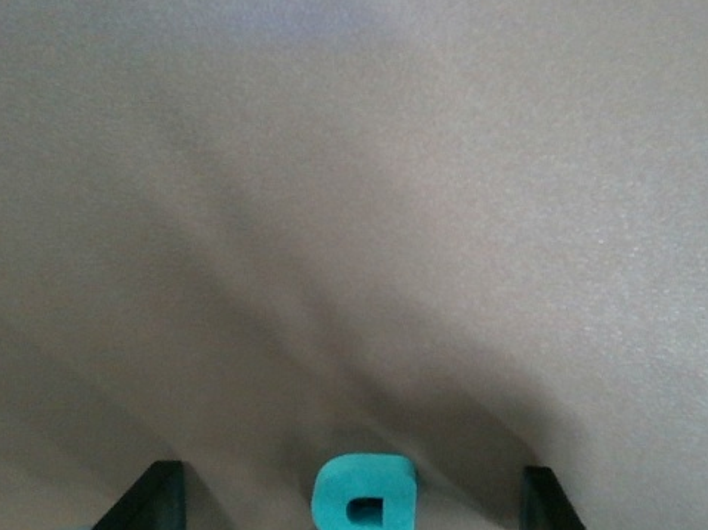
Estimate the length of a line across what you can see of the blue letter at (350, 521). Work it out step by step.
Real span ~ 2.3 cm
Edges: (316, 520), (413, 524)
Apparent span = sqrt((413 - 316)**2 + (524 - 520)**2) = 97 px
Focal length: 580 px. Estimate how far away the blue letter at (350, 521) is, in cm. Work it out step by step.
Depth = focal length * real span / apparent span = 580 * 2.3 / 97 = 13.8 cm
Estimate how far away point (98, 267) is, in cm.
13.2
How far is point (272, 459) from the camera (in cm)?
14.2
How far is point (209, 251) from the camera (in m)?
0.131
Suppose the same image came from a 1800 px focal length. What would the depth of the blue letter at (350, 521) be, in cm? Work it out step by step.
Depth = focal length * real span / apparent span = 1800 * 2.3 / 97 = 42.7 cm
